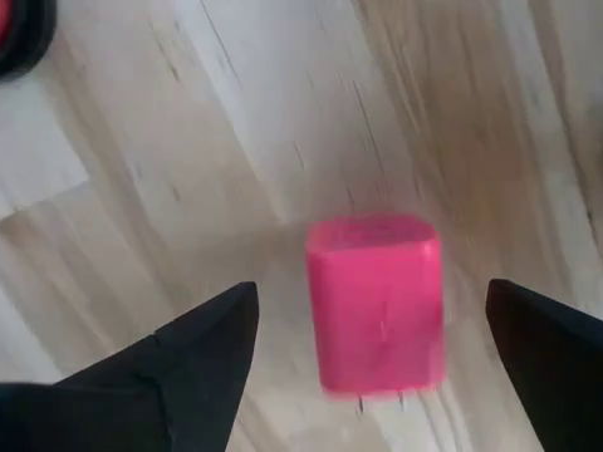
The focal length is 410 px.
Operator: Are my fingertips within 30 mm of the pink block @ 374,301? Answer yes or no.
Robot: yes
